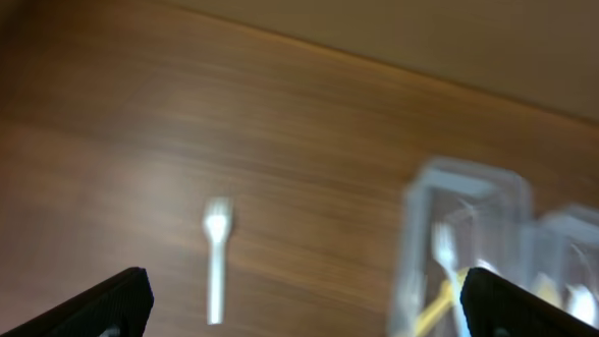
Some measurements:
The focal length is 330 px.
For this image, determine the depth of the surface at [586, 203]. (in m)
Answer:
0.495 m.
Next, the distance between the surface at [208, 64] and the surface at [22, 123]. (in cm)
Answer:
29.5 cm.
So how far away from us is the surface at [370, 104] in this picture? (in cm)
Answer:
54.0 cm.
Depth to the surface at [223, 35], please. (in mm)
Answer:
575 mm.
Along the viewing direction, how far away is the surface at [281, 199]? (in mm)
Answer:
488 mm.
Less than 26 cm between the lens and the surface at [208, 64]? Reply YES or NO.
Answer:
NO.
